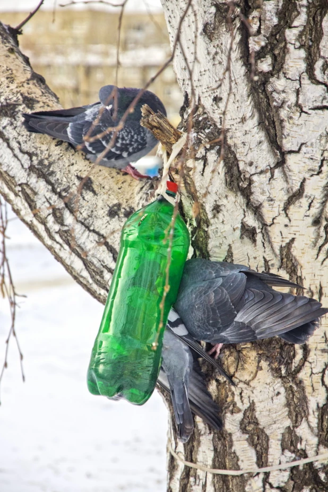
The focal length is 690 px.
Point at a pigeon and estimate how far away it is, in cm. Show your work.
Position in the image: (239, 306)
Opposite edges: (177, 298), (324, 314)
Size in pixels = √((324 − 177)² + (314 − 298)²) = 148 px
True size ≈ 21.9 cm
Depth = focal length × true size / size in pixels = 690 × 21.9 / 148 = 102.1 cm
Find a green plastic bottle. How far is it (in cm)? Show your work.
Position in the image: (138, 302)
Opposite edges: (116, 398), (169, 181)
Size in pixels = √((169 − 116)² + (398 − 181)²) = 223 px
True size ≈ 33.6 cm
Depth = focal length × true size / size in pixels = 690 × 33.6 / 223 = 104.0 cm
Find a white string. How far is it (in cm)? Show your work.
Position in the image: (167, 165)
Opposite edges: (162, 195), (182, 133)
Size in pixels = √((182 − 162)² + (195 − 133)²) = 65 px
True size ≈ 9.8 cm
Depth = focal length × true size / size in pixels = 690 × 9.8 / 65 = 104.0 cm
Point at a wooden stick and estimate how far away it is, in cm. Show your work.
Position in the image: (160, 127)
Opposite edges: (141, 107), (174, 143)
Size in pixels = √((174 − 141)² + (143 − 107)²) = 49 px
True size ≈ 7.3 cm
Depth = focal length × true size / size in pixels = 690 × 7.3 / 49 = 102.8 cm
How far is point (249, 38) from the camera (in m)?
1.029
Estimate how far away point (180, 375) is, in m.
1.085
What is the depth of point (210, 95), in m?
1.070
